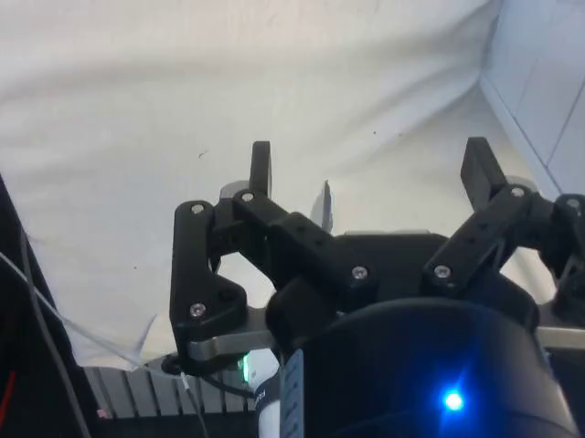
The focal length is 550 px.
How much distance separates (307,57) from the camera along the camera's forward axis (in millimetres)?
561

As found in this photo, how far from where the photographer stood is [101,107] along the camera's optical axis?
58.5 cm

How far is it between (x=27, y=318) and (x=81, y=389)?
0.651 ft

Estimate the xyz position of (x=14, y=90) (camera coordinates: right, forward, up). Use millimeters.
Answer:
(-283, 567, 140)

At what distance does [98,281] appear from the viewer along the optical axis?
771mm

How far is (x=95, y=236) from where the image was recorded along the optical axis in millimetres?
712

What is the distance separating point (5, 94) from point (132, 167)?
0.476ft

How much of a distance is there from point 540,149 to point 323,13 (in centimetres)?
23.4

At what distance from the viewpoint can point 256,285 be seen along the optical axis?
779 millimetres

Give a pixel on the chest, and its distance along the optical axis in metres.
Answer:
[549,92], 0.450 metres

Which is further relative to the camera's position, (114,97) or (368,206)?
(368,206)

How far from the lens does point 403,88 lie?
1.938 feet

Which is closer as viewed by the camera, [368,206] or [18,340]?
[368,206]

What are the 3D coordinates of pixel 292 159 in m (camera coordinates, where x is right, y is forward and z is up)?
(-0.002, 0.646, 0.081)

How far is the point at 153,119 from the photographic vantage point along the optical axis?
599 millimetres

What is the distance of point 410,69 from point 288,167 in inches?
6.90

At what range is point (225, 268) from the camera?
76.4cm

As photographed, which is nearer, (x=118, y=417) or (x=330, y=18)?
(x=330, y=18)
